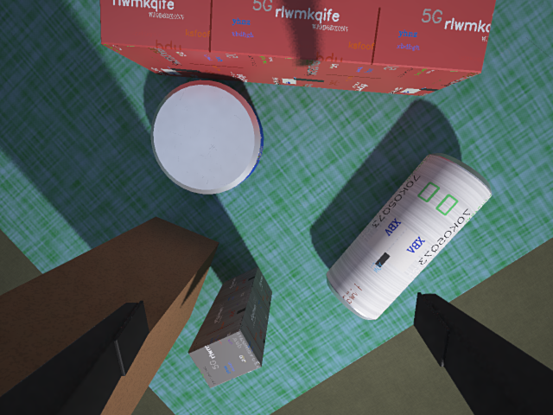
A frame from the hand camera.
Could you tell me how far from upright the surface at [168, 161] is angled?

90°

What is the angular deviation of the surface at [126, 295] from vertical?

0°

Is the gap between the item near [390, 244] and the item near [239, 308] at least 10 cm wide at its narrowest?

no

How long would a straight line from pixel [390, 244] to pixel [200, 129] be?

16 cm

